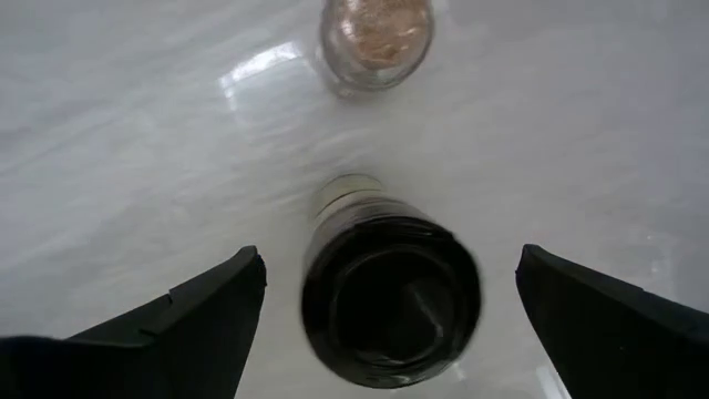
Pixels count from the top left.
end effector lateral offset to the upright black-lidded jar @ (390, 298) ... 0.2 cm left
